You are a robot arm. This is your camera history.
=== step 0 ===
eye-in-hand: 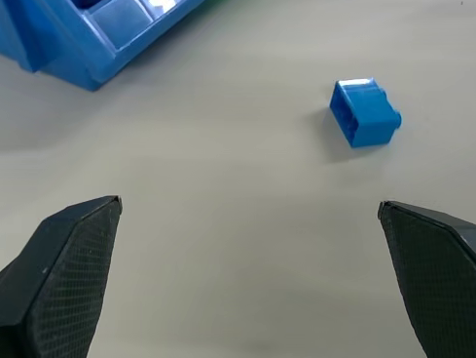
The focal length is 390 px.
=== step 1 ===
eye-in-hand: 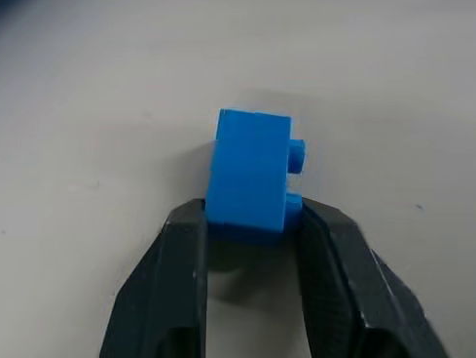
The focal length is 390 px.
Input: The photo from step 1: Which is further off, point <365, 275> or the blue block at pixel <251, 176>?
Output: The blue block at pixel <251, 176>
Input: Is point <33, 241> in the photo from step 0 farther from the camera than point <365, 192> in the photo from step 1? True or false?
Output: False
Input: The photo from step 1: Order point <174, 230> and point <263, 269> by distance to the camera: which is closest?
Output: Point <174, 230>
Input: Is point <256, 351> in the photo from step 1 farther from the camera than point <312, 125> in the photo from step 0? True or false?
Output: False
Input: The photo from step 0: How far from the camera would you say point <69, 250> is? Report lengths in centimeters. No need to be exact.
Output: 7 cm
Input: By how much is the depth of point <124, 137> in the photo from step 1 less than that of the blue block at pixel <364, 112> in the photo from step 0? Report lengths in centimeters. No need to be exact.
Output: 6 cm
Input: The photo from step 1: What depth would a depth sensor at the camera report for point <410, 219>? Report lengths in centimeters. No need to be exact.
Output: 11 cm
